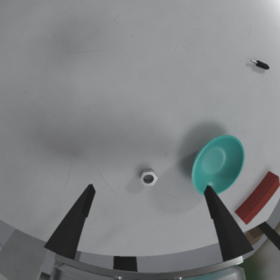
The distance separating the block at (258, 197) from the fingertips is twenty-four centimetres.
The gap from the gripper tips to the plug at (260, 64) is around twenty-five centimetres.
